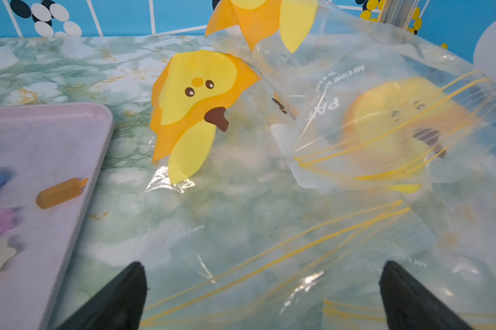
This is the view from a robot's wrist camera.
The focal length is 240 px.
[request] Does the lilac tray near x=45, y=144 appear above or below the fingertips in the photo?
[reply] above
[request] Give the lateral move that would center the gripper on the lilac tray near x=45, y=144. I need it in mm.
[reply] left 188 millimeters
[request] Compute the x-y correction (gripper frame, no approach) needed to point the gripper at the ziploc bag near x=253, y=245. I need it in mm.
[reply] left 3 millimeters, down 54 millimeters
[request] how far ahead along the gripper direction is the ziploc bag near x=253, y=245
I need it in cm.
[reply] 6.0 centimeters
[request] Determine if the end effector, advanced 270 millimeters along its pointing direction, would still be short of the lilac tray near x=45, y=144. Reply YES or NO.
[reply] NO
